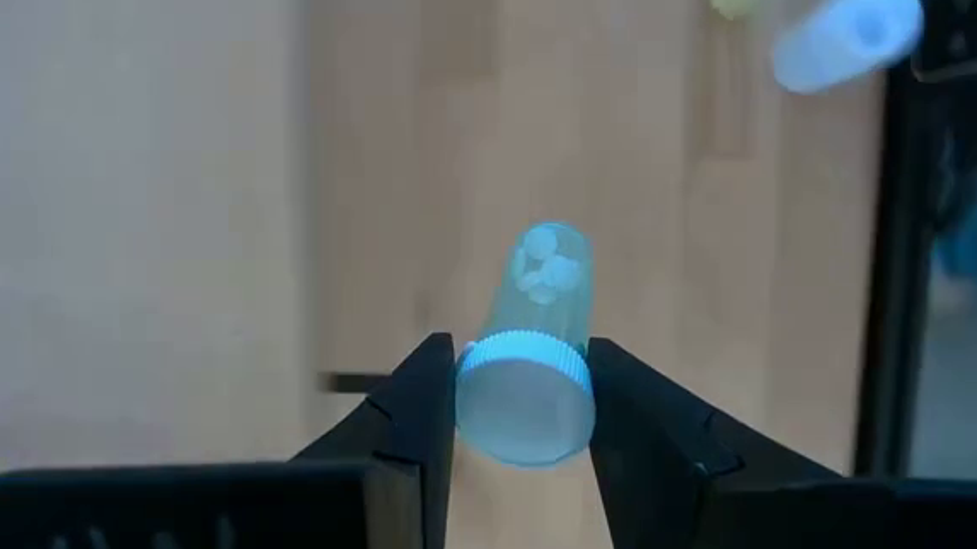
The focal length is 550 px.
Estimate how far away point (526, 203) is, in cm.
29.5
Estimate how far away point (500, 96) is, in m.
0.289
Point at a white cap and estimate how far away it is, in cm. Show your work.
Position in the image: (526, 403)
Edge pixels: (525, 331), (525, 466)
Apparent size = 466 − 331 = 135 px
True size ≈ 2.5 cm
Depth = focal length × true size / apparent size = 550 × 2.5 / 135 = 10.2 cm
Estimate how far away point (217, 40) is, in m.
0.153
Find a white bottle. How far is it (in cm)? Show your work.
Position in the image: (858, 34)
Edge pixels: (827, 0), (864, 73)
Apparent size = √((864 − 827)² + (73 − 0)²) = 82 px
True size ≈ 3.3 cm
Depth = focal length × true size / apparent size = 550 × 3.3 / 82 = 22.1 cm
